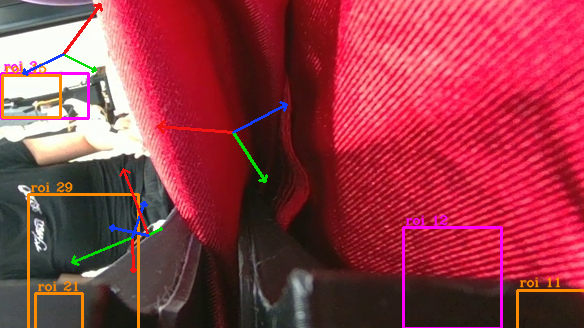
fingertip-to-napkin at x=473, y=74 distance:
8.8 centimetres
